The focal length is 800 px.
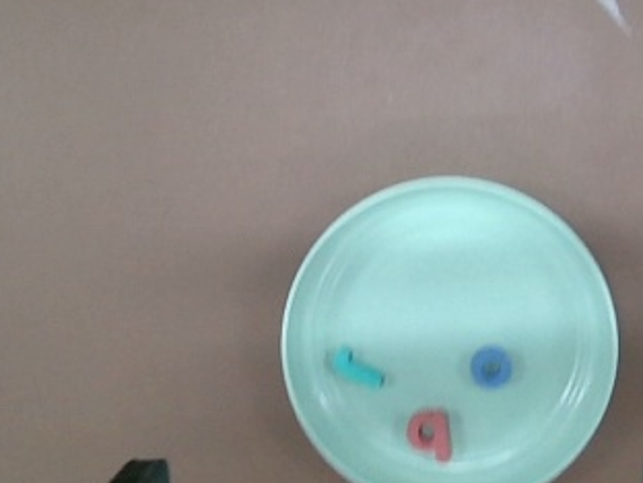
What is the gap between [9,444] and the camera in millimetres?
561

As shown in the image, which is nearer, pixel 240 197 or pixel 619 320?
pixel 619 320

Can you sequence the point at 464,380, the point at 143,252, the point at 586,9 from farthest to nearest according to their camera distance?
the point at 143,252
the point at 464,380
the point at 586,9

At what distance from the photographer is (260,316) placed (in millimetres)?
517

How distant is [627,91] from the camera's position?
1.484ft

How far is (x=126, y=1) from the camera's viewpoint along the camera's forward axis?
0.508m

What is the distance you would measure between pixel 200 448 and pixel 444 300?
0.597ft

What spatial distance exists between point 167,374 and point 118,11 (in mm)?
228

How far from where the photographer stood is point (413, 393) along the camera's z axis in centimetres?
50.0

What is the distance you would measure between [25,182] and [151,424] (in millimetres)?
171

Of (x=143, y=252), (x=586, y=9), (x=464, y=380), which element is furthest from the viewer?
(x=143, y=252)

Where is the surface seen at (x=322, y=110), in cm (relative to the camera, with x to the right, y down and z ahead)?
(0.1, -8.0, 49.2)

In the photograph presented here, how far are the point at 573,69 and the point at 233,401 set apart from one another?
29.5 cm

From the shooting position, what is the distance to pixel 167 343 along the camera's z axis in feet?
1.742

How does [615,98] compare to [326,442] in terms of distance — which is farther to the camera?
[326,442]

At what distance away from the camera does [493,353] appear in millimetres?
484

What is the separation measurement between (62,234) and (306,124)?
0.169 meters

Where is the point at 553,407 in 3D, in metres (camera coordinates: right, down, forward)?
(0.140, 0.101, 0.476)

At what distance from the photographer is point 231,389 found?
52.6 cm

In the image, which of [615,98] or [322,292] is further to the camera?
[322,292]

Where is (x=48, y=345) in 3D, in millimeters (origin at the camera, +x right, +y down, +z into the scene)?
(-169, 64, 547)

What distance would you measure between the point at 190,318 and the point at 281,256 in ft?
0.230

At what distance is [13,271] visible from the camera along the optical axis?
546 mm
